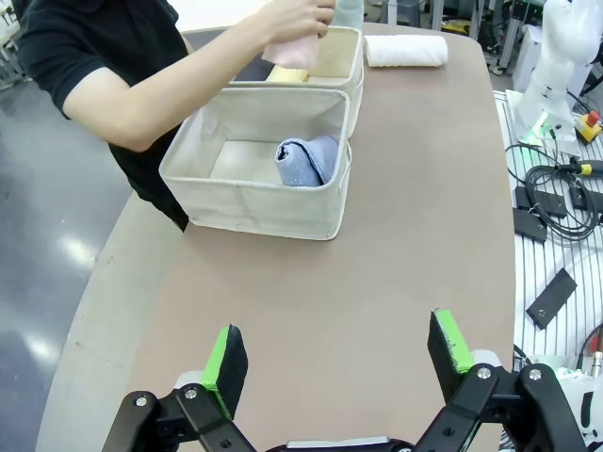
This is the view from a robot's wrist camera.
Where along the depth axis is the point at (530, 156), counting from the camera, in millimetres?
The depth is 778 millimetres.
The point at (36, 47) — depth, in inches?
Maybe 13.6 inches.
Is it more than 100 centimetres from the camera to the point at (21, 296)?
yes
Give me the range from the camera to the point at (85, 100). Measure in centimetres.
The depth is 38.3 centimetres.
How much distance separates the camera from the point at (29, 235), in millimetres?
Maybe 1838 millimetres.
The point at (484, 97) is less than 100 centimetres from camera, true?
yes
